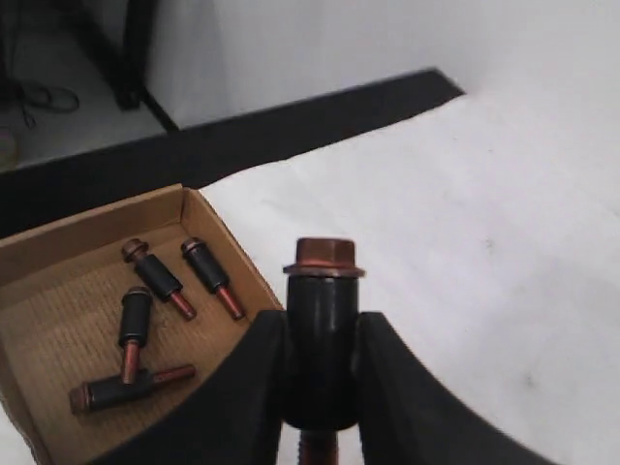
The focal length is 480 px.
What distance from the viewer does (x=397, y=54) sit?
77.7 cm

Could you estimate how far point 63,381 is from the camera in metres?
0.310

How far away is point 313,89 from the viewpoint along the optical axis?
944 millimetres

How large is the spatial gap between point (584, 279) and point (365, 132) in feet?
1.019

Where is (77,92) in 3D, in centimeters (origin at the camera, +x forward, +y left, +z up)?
(147.4, 71.4, 36.4)

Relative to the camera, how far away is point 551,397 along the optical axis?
1.420 feet

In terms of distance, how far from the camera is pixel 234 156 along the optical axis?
0.507 meters

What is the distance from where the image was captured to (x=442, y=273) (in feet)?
1.606

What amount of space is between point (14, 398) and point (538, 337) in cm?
44.2

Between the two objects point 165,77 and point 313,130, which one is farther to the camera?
point 165,77

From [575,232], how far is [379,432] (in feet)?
2.030

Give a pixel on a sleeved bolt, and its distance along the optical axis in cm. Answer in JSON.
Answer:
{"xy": [322, 285], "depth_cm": 11.2}

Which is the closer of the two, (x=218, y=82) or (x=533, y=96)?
(x=533, y=96)

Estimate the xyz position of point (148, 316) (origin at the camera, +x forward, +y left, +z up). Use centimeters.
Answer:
(34.3, 11.6, -7.5)

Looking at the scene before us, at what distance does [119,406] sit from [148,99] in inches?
50.93

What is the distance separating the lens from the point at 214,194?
456mm

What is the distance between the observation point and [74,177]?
0.423 metres

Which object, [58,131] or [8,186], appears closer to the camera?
[8,186]
